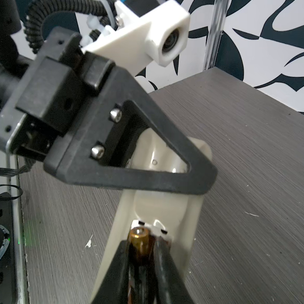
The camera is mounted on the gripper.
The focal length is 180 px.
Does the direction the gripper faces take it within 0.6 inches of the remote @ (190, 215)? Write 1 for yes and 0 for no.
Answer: 0
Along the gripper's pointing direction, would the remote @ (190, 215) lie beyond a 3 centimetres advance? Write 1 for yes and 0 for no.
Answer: 0
